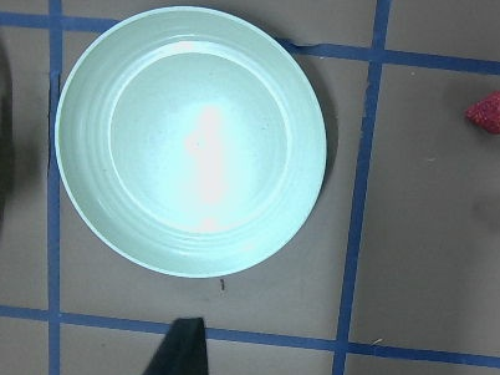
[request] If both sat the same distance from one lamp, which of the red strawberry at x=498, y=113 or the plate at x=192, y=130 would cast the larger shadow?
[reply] the plate
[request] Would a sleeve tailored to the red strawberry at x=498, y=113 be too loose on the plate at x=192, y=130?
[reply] no
